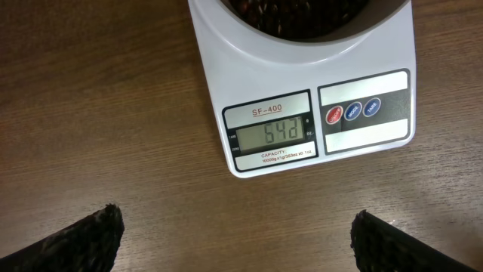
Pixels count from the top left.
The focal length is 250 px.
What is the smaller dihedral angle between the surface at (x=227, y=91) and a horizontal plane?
~6 degrees.

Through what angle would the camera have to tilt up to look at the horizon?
~80 degrees.

